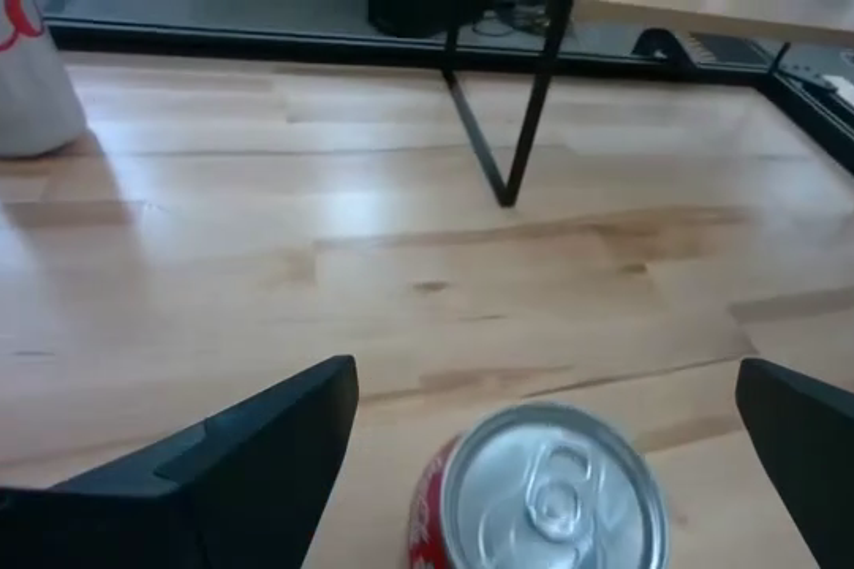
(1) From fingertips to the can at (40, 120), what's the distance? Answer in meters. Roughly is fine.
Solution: That's about 0.39 meters.
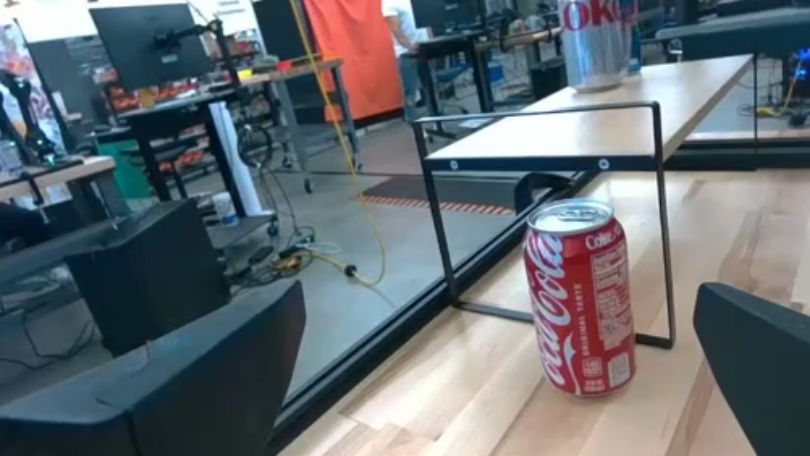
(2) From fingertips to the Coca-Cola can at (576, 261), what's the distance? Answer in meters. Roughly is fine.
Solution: That's about 0.21 meters.
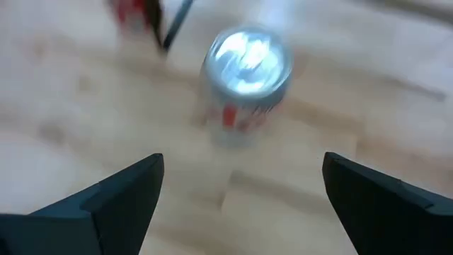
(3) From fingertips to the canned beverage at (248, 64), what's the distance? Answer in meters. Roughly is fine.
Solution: That's about 0.07 meters.
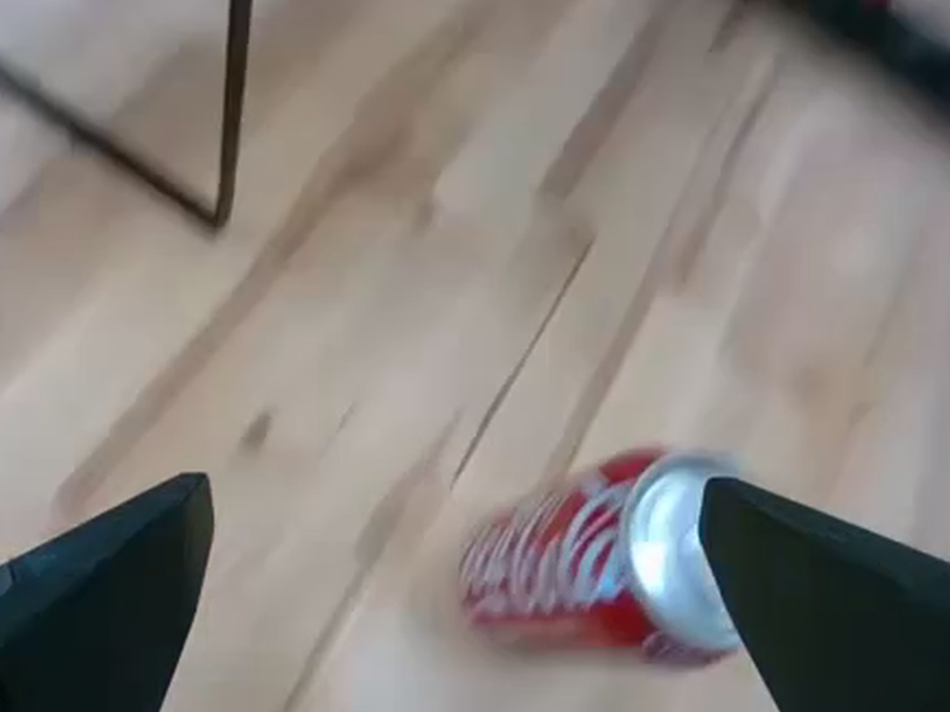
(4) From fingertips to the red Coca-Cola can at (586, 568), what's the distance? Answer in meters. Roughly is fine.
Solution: That's about 0.11 meters.
